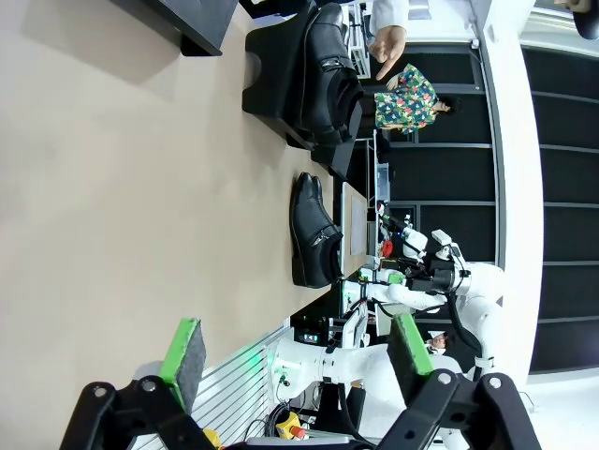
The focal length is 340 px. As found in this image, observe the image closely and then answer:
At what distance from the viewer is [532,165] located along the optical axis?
375.7 centimetres

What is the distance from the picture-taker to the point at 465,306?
793mm

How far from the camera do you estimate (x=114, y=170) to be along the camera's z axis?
28.5 cm

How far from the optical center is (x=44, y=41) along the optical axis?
0.19 m

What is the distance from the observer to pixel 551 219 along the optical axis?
3.72 meters

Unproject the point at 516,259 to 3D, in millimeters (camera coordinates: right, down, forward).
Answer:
(2907, 388, 3892)

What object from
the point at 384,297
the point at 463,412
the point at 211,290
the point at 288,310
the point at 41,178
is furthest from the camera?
the point at 384,297

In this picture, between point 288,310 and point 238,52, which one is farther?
point 288,310

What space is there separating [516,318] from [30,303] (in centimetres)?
500.7

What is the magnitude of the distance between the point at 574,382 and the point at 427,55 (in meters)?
5.50

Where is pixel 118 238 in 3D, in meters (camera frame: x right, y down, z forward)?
(-0.172, 0.008, 0.293)

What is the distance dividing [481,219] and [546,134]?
157.1cm

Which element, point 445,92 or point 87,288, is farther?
point 445,92

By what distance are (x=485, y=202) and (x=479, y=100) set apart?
1.51 metres

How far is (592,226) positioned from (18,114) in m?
5.43

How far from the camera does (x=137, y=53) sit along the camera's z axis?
0.967 ft

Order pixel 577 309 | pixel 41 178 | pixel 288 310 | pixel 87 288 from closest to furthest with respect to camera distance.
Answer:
pixel 41 178 < pixel 87 288 < pixel 288 310 < pixel 577 309

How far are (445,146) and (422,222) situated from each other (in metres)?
1.17

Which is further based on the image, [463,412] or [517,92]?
[517,92]

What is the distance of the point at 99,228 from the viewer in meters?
0.27

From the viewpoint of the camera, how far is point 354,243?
2.38 metres

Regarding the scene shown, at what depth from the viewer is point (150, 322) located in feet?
1.09

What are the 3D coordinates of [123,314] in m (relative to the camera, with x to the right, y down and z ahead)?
(-0.172, 0.082, 0.294)
